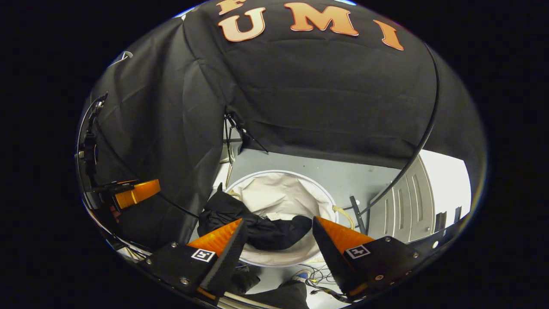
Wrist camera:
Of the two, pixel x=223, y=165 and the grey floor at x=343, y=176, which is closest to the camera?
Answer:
The grey floor at x=343, y=176
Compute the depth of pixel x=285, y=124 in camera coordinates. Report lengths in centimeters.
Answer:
Roughly 95.1 centimeters
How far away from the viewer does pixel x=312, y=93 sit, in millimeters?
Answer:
Roughly 725 millimeters
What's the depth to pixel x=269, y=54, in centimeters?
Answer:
Roughly 59.2 centimeters
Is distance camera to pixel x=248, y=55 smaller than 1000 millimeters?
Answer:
Yes
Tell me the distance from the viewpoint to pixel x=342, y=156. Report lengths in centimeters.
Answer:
Roughly 96.6 centimeters
